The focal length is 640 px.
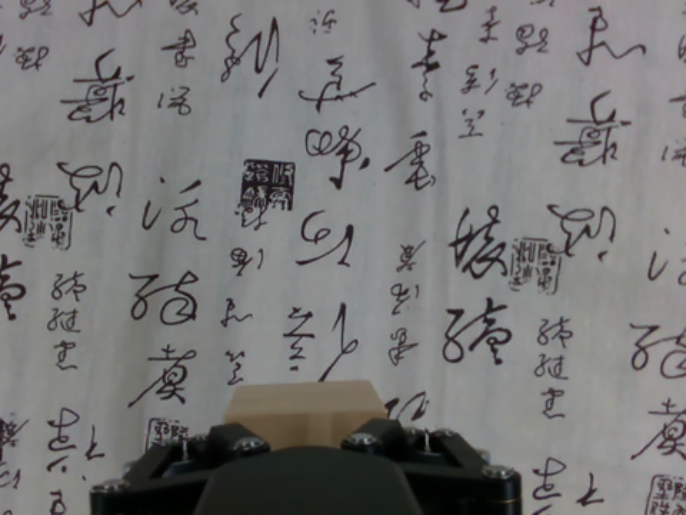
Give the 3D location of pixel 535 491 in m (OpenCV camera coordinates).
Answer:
(0.111, 0.135, 0.379)

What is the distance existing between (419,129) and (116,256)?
0.631 ft

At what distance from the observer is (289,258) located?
14.83 inches

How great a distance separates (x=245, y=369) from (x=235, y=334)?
22mm

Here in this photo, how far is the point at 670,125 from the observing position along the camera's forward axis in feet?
1.245

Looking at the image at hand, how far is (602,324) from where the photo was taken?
38.1cm

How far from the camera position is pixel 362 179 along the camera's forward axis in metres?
0.378

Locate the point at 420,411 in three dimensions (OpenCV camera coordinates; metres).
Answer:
(0.045, 0.088, 0.371)

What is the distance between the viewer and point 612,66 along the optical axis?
0.380 meters

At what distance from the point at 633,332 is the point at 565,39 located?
173 mm

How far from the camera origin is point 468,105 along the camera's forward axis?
380 millimetres

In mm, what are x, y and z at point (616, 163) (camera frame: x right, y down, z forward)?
(157, -54, 383)

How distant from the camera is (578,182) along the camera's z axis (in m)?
0.381

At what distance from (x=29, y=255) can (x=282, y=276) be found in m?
0.150

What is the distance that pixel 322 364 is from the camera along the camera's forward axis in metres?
0.376

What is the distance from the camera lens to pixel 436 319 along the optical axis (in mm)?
379

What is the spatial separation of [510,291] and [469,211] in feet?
0.171

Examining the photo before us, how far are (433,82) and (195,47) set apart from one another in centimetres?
14.0
